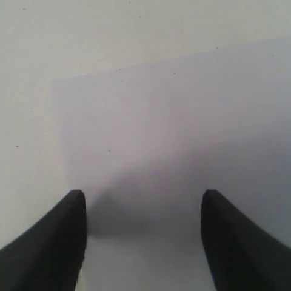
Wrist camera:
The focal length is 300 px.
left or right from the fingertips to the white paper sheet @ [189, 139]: Right.
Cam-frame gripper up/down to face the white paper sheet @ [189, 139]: Up.
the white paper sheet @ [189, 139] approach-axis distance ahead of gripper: 2.7 cm.
